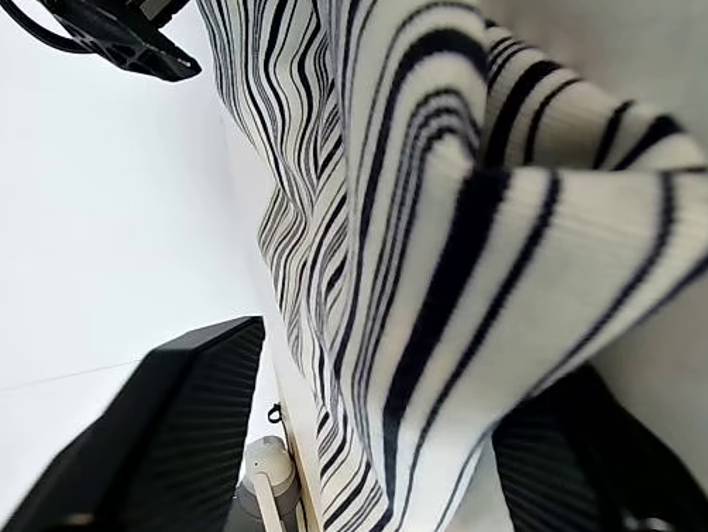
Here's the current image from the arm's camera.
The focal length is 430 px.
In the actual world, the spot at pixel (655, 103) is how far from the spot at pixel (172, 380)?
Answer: Best guess: 8.2 cm.
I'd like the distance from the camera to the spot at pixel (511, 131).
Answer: Approximately 7.3 cm.
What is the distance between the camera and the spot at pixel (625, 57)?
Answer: 6.5 cm, roughly.
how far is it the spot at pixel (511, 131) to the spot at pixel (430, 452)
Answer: Around 5.8 cm, point to point.
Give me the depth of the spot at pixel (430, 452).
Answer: 7.5 cm or so.
